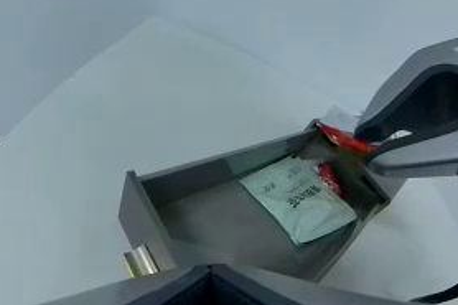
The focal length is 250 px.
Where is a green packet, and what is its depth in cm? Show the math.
Pixel: (300, 201)
Edges: (272, 165), (327, 235)
Span in pixels = √((327 − 272)² + (235 − 165)²) = 89 px
True span ≈ 8.6 cm
Distance = focal length × true span / span in pixels = 250 × 8.6 / 89 = 24.2 cm
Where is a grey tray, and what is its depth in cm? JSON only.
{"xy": [173, 208], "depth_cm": 18.8}
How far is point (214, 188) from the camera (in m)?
0.217
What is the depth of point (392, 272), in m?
0.250
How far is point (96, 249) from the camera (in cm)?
14.8
